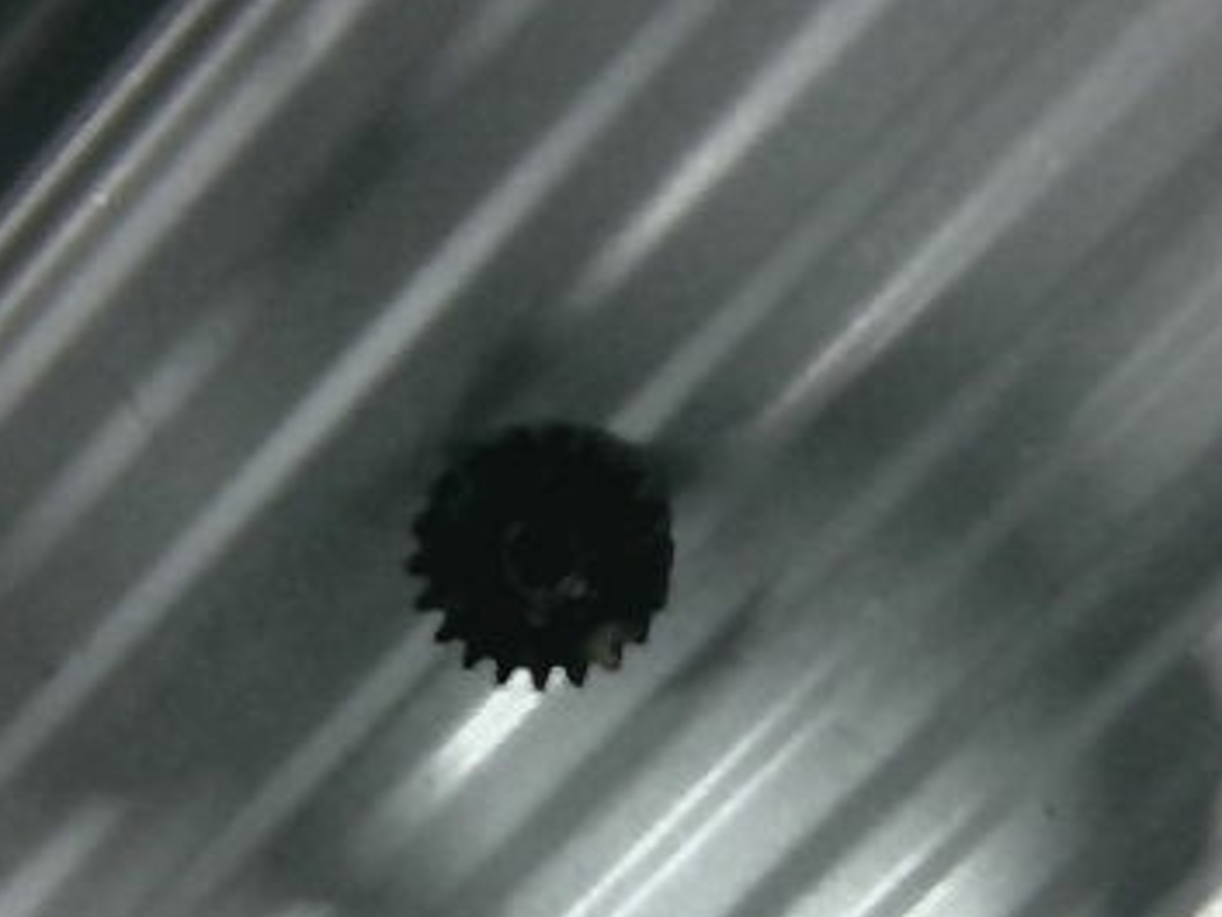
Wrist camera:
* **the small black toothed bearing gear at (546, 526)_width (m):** 0.021
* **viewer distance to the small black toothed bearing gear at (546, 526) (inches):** 5.2
